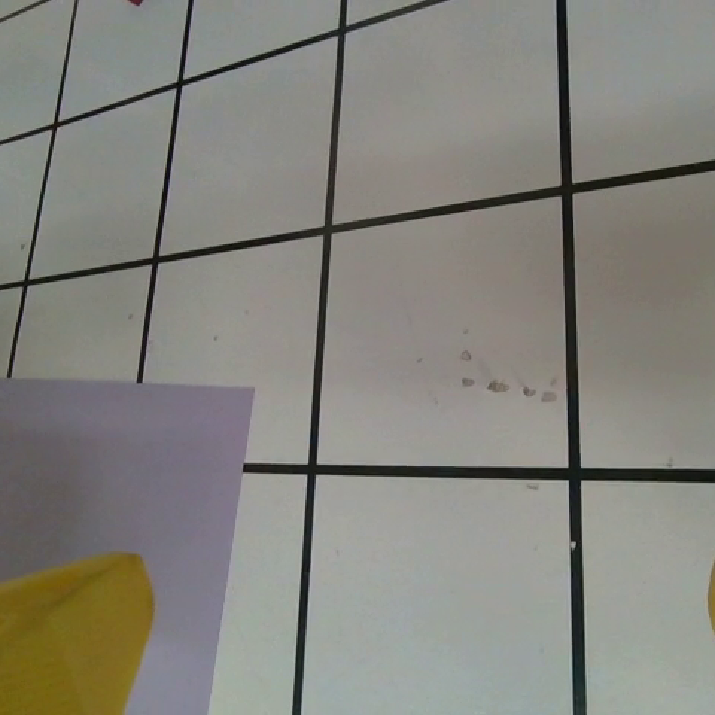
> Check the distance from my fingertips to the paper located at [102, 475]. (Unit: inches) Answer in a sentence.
From the end effector fingertips to the paper located at [102, 475] it is 9.3 in.
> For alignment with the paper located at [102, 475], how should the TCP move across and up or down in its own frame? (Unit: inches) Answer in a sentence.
In the gripper's own frame, pointing the fingers straight at the paper located at [102, 475] calls for a shift of 5.9 in left and 3.8 in down.
